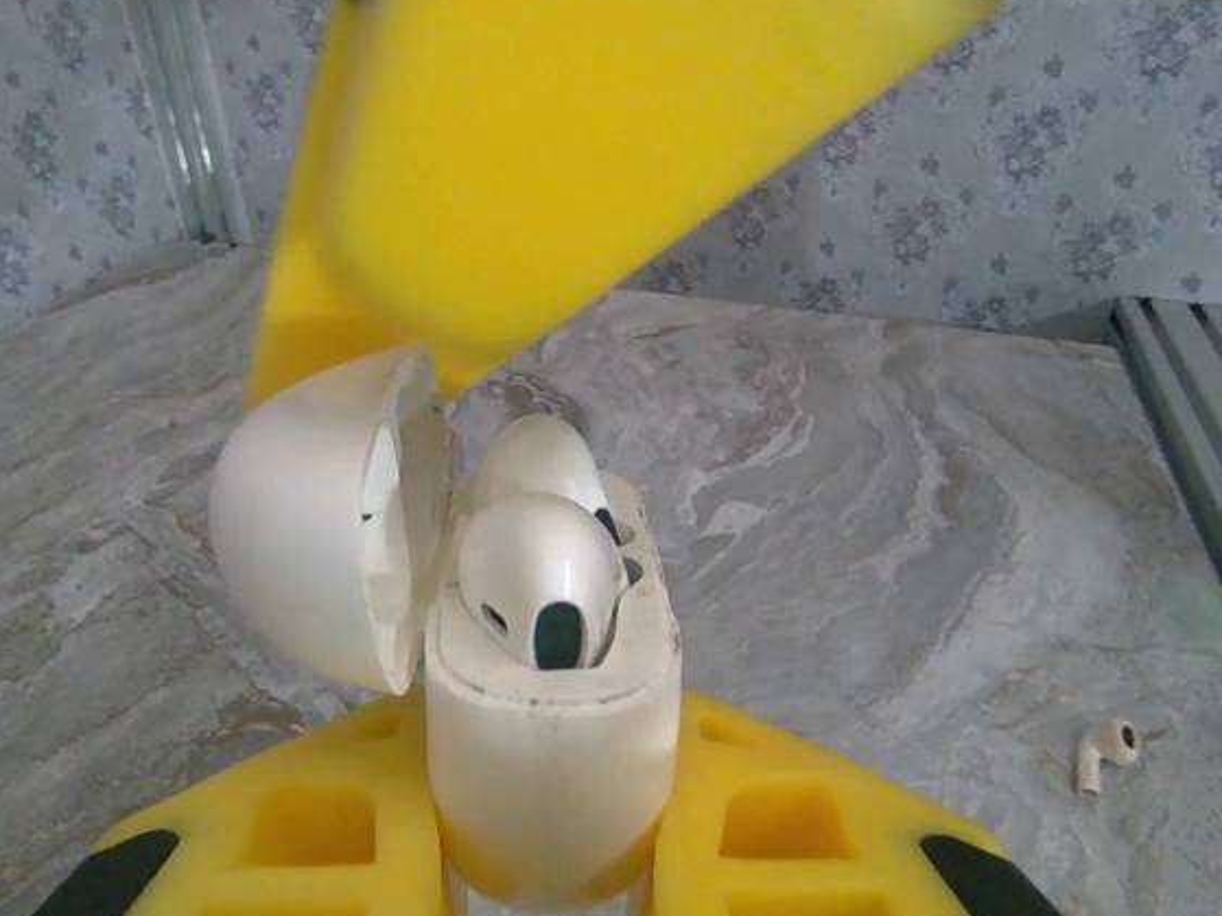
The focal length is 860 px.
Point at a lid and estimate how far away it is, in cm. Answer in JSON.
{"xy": [331, 479], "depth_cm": 5.9}
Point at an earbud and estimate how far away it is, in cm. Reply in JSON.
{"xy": [538, 586], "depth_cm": 6.2}
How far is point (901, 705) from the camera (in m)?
0.31
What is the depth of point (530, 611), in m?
0.06
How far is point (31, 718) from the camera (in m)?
0.32
